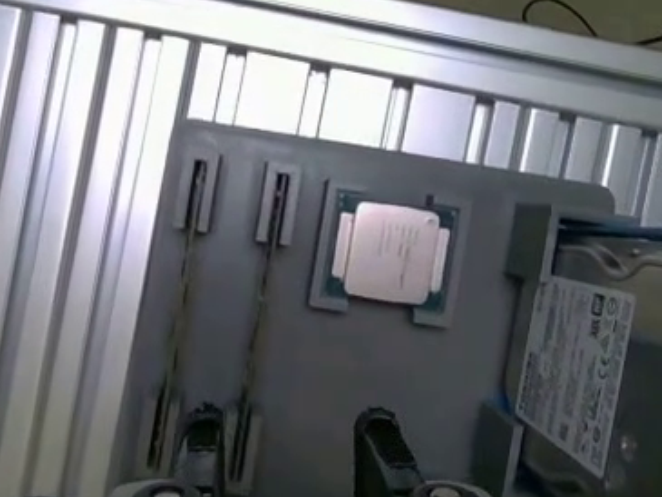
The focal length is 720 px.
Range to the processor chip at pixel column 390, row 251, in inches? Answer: It's about 12.6 inches away.
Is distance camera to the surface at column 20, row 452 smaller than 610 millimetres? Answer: Yep.
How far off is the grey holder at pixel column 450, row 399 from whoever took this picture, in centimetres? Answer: About 34.1 centimetres.
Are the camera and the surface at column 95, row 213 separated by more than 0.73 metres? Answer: Nope.
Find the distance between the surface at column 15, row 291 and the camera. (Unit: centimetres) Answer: 32.1 centimetres from the camera.
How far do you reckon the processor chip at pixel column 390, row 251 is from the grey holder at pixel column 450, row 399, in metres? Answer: Best guess: 0.077 metres.
